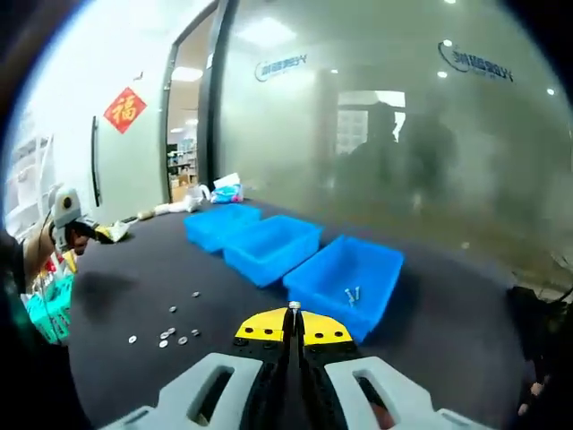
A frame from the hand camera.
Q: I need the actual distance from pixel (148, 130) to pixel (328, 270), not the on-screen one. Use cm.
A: 182.1 cm
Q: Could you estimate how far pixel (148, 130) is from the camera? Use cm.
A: 114.5 cm
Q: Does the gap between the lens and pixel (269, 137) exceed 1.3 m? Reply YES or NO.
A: NO
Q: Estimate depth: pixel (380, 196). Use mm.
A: 460 mm
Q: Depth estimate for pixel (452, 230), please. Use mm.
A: 353 mm
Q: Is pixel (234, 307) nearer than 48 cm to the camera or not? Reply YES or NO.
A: YES
